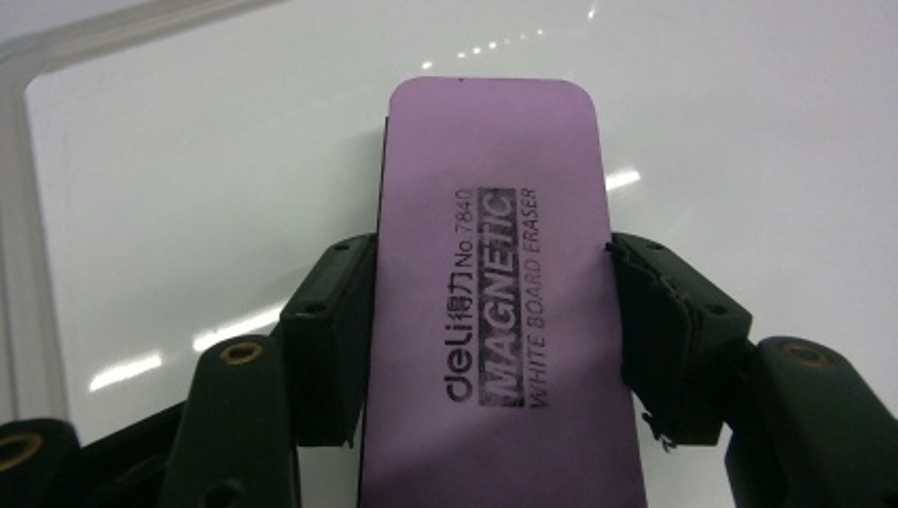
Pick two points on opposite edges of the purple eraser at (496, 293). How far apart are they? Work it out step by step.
True size ≈ 4.5 cm
Edges: (378, 293), (615, 293)
Size in pixels = 615 - 378 = 237 px
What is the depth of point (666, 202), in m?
0.14
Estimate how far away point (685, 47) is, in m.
0.16
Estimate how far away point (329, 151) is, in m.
0.14
